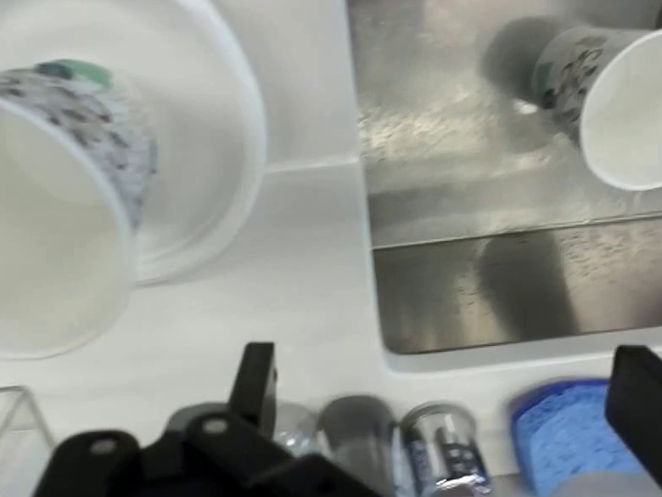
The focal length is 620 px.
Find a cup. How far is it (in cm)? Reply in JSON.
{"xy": [636, 87], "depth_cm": 35.8}
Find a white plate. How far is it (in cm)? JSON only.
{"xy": [158, 36], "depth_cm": 25.1}
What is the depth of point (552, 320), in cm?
40.2
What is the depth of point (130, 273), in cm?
17.9
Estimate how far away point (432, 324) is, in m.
0.410
